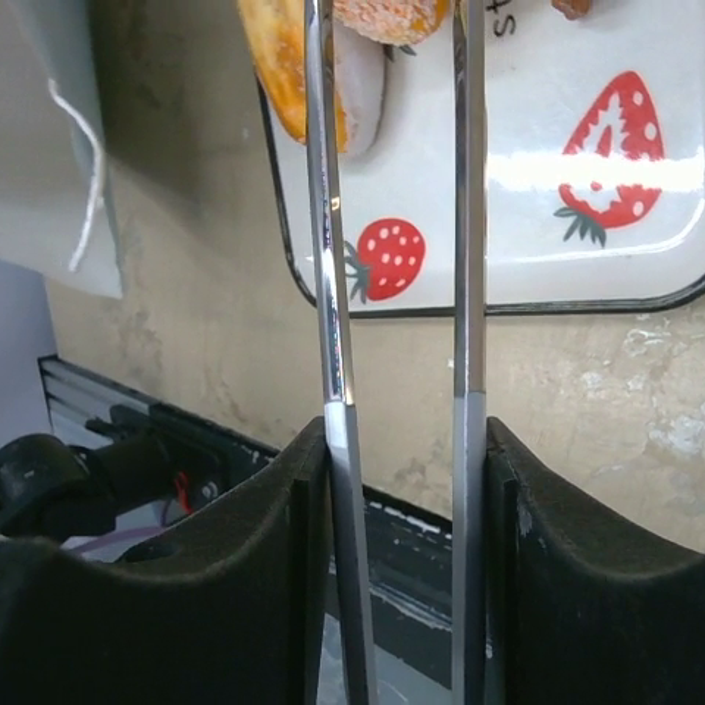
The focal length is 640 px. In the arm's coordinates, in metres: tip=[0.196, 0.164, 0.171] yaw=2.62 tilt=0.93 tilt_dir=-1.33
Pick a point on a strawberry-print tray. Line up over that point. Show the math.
Strawberry-print tray: pixel (624, 88)
Spot straight below the gripper: (674, 319)
Error right in the picture ≈ -0.025 m
Error up in the picture ≈ 0.090 m
Picture right, in the arm's axes = (cos(yaw), sin(yaw)) = (cos(2.62), sin(2.62)) = (-0.867, 0.498)
Picture up, in the arm's axes = (-sin(yaw), cos(yaw)) = (-0.498, -0.867)
Move = error right · picture right + error up · picture up = -0.025 · (-0.867, 0.498) + 0.090 · (-0.498, -0.867) = (-0.023, -0.090) m
Target = tip + move = (0.196, 0.164) + (-0.023, -0.090) = (0.173, 0.074) m
Distance to move = √((-0.023)² + (-0.090)²) = 0.093 m
Lined up before moving (within 0.02 m)? 0.093 ≥ 0.02, so no
